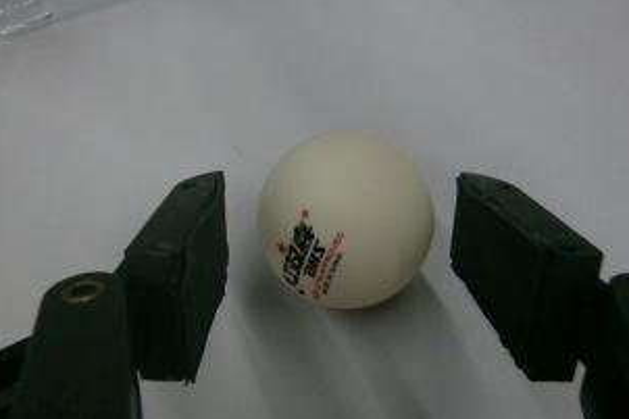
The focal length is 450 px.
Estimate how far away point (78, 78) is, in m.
0.15
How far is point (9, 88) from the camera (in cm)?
14.4
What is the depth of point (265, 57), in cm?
15.3
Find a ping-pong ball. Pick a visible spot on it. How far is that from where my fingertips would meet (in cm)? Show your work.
Where the fingertips would meet: at (339, 205), depth: about 11.2 cm
Ping-pong ball: at (344, 205), depth: about 8.7 cm
Forward = object depth - fingertip depth = 8.7 - 11.2 = -2.5 cm
Right of the fingertips: about -0.1 cm
Down from the fingertips: about -0.1 cm
Straight-line distance = sqrt(forward^2 + right^2 + down^2) = sqrt((-2.5)^2 + (-0.1)^2 + (-0.1)^2) = 2.5 cm
